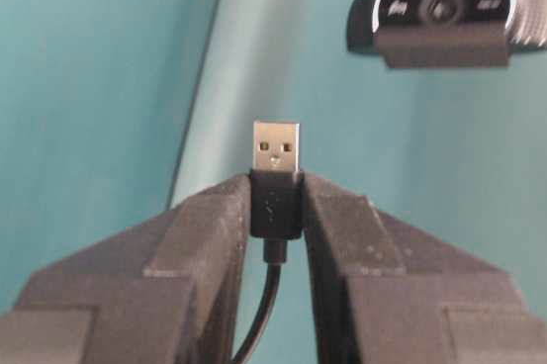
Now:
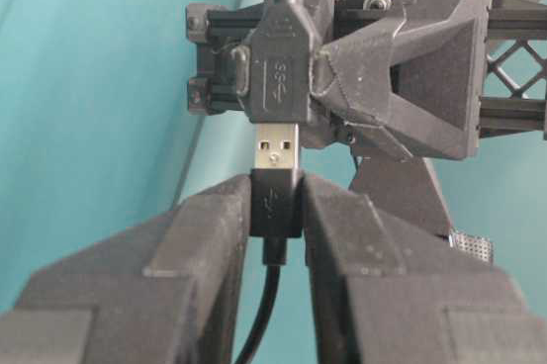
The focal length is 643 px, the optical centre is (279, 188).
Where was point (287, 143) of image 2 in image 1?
moved
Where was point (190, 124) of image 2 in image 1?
[200, 9]
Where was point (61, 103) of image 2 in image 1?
out of view
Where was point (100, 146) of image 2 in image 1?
[103, 25]
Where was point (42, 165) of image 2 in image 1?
[42, 39]
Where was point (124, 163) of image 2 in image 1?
[132, 46]
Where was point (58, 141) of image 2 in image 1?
[57, 14]
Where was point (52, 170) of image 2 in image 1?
[54, 46]
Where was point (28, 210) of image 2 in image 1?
[33, 87]
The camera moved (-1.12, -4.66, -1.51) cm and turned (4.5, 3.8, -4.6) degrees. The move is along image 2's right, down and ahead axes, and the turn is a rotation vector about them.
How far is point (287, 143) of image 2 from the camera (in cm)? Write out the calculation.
In image 1: it moved, so can't triangulate
Depth by eye: about 15.2 cm
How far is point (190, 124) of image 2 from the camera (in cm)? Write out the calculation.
In image 1: (200, 9)
Lens distortion: small
Without the rotation = (200, 9) rotated by (-4.5, -3.8, 4.6) degrees = (171, 54)
Shift in y = 54 - 124 = -70 px
Pixels from centre = 54 - 188 = -134 px
Depth = (focal length * move down - pixels from centre * move ahead) / shift = (643 * (-4.66) - (-134) * (-1.51)) / (-70) = (-2996.38 - 202.34) / (-70) = -3198.72 / (-70) = 45.7 cm
